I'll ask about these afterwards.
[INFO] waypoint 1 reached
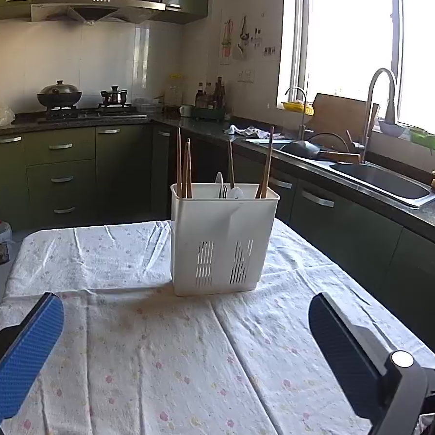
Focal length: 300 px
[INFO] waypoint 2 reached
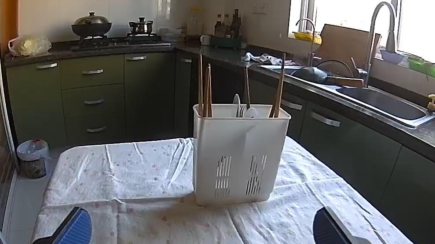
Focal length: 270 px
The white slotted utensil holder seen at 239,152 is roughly 137 millimetres across.
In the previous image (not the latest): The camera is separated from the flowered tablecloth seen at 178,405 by 266 millimetres.
